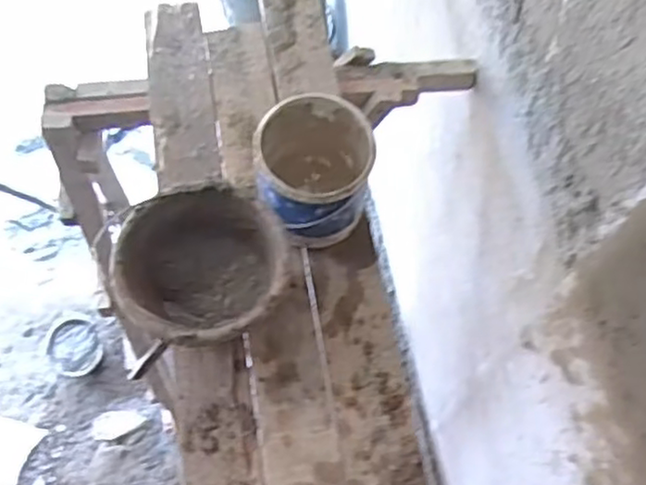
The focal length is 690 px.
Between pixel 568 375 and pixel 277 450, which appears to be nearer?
pixel 277 450

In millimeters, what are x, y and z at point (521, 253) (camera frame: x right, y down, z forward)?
(377, 20, 1316)

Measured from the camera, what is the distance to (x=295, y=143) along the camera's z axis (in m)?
1.133

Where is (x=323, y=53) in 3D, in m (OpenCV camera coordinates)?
(0.001, -0.364, 1.331)

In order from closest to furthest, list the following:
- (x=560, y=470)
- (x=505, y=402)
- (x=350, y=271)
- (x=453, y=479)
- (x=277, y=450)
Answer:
(x=277, y=450), (x=350, y=271), (x=560, y=470), (x=505, y=402), (x=453, y=479)

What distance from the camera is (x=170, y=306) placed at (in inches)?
42.99

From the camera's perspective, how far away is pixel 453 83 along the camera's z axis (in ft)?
4.729

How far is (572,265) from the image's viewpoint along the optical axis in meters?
1.108

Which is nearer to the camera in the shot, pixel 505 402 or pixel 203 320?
pixel 203 320

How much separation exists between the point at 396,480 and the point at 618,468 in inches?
14.02

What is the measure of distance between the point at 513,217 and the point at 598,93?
0.418m

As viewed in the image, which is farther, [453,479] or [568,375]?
[453,479]

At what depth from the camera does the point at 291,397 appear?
1064 mm

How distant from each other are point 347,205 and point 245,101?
1.128 ft

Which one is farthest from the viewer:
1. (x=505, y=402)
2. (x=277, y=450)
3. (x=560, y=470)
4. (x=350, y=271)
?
(x=505, y=402)

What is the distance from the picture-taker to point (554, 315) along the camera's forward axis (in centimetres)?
121.5

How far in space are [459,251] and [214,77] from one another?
84.9cm

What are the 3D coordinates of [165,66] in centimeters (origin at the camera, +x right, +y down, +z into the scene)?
(-29.6, -33.1, 130.1)

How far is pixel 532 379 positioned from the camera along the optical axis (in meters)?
1.396

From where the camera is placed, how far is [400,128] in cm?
282.4

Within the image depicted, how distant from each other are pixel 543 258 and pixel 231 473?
0.639m

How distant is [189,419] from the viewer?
3.471 feet

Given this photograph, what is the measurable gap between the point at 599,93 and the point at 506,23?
333 millimetres
